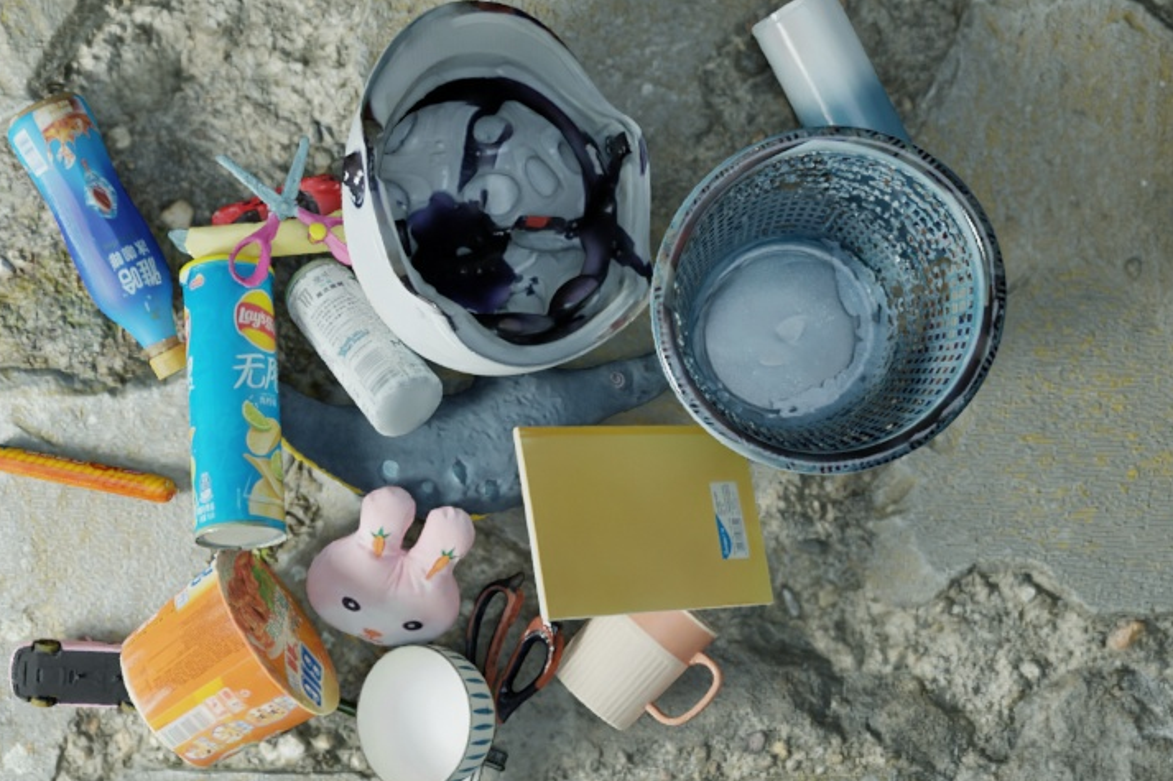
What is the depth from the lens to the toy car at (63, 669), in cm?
121.2
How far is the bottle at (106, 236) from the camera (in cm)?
114.1
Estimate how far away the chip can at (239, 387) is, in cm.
112.0
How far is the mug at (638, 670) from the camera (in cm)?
117.5
